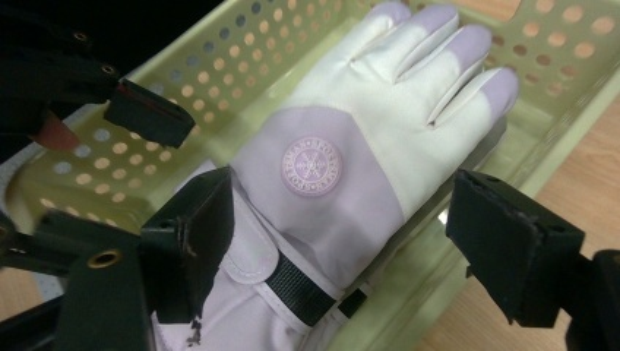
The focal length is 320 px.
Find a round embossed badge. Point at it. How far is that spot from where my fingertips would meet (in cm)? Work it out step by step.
Where the fingertips would meet: at (334, 193), depth ≈ 11.2 cm
Round embossed badge: at (310, 160), depth ≈ 15.4 cm
Ahead = object depth - fingertip depth = 15.4 - 11.2 = 4.2 cm
Right of the fingertips ≈ -0.8 cm
Down from the fingertips ≈ -1.4 cm
Distance = √(ahead² + right² + down²) = √(4.2² + (-0.8)² + (-1.4)²) = 4.5 cm
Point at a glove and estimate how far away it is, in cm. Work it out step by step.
Position in the image: (388, 113)
Edges: (260, 132), (385, 242)
Size in pixels = √((385 - 260)² + (242 - 132)²) = 167 px
Physical size ≈ 8.5 cm
Distance from the camera = focal length · physical size / size in pixels = 320 · 8.5 / 167 = 16.3 cm
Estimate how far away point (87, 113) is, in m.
0.189
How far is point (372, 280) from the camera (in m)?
0.179
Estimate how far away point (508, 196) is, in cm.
7.9
